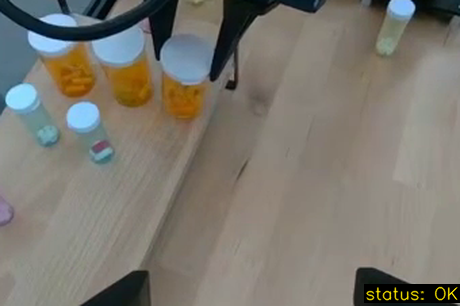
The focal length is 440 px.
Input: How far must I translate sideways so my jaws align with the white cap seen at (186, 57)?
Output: Left: 40 millimeters
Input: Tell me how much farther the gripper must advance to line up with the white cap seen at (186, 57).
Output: About 286 millimeters
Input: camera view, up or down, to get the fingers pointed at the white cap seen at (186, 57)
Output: Up
